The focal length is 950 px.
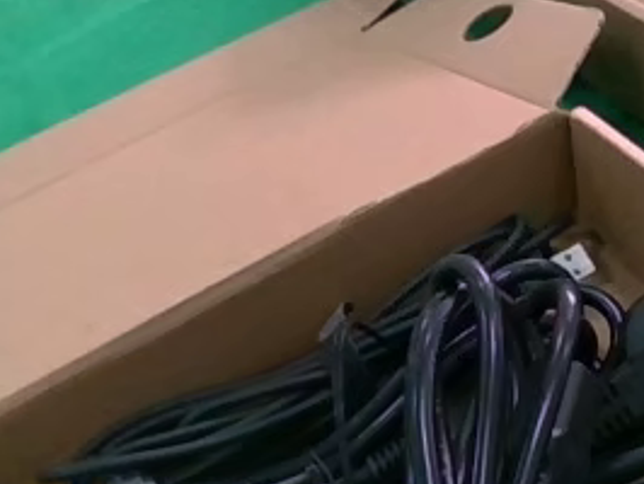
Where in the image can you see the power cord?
(478, 431)

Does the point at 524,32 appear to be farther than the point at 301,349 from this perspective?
Yes

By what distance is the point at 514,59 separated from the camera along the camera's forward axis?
364 millimetres

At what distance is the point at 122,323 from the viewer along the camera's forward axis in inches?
12.34

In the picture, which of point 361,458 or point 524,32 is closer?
point 361,458

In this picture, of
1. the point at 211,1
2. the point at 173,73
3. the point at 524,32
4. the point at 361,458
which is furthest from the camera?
the point at 211,1

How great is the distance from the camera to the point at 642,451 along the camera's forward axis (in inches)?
9.77

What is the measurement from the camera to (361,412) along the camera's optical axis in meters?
0.276

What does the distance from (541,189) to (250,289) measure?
0.359ft

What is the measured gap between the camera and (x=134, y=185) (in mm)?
404

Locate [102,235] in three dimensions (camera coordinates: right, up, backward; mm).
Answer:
(-82, 2, -375)

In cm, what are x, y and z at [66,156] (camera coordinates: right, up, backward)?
(-11.7, 3.9, -45.7)

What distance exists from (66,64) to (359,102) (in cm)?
21.6

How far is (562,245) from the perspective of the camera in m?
0.339

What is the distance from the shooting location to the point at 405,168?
332 millimetres

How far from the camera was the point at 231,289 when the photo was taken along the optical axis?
0.311 metres

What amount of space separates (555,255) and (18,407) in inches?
7.31

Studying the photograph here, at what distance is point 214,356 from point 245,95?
163 millimetres
